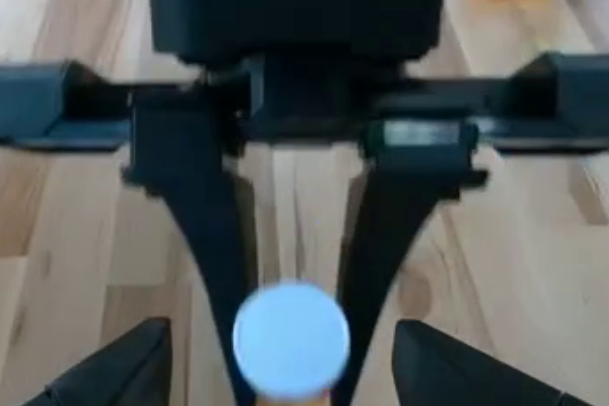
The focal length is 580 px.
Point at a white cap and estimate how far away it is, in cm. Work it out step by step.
Location: (291, 330)
Edge pixels: (234, 341), (348, 341)
Span in the image = 348 - 234 = 114 px
Actual span ≈ 2.6 cm
Distance = focal length × actual span / span in the image = 580 × 2.6 / 114 = 13.2 cm
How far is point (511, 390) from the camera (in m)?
0.08
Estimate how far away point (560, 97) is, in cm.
14.3
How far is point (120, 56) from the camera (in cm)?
39.8
